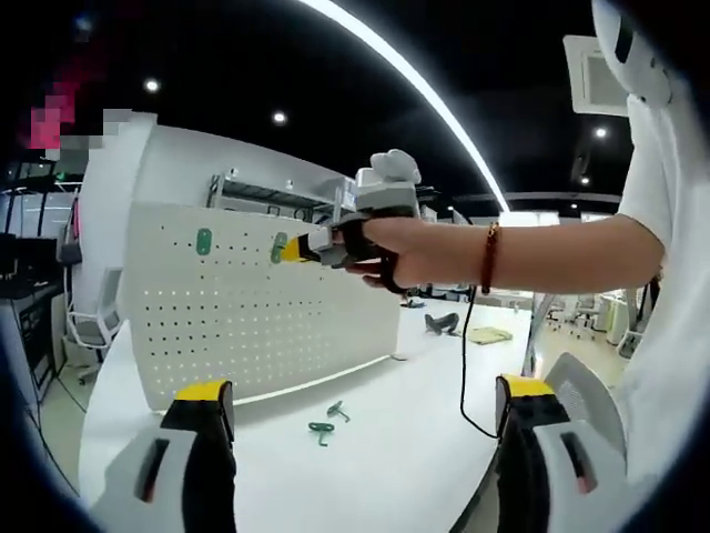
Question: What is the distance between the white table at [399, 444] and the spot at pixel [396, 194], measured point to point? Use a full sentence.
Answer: A straight line from the white table at [399, 444] to the spot at pixel [396, 194] would be 37.6cm long.

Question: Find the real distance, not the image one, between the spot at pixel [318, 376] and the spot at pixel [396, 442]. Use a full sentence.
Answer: Taking depth into account, the spot at pixel [318, 376] and the spot at pixel [396, 442] are 26.5cm apart.

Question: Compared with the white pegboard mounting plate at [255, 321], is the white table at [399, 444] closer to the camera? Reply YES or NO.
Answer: YES

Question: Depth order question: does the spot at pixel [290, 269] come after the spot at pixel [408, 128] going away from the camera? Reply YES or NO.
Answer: NO

